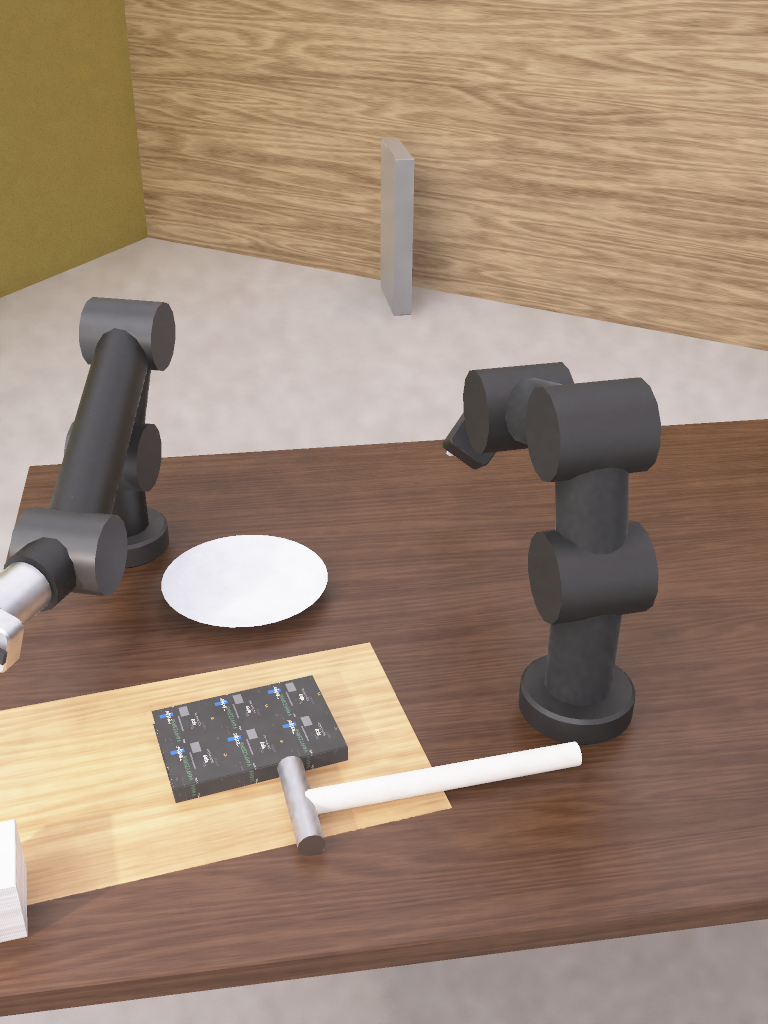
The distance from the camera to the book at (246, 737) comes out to 1.2m.
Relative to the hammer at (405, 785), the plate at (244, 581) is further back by 0.3m.
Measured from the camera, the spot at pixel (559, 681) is 1.2m away.
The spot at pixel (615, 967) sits 1.8m from the camera.
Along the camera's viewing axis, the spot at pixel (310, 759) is 1.2m out.
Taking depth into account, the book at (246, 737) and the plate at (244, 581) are 0.3m apart.
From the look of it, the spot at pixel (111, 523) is 1.2m from the camera.
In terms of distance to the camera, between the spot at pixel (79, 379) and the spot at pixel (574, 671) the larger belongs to the spot at pixel (79, 379).
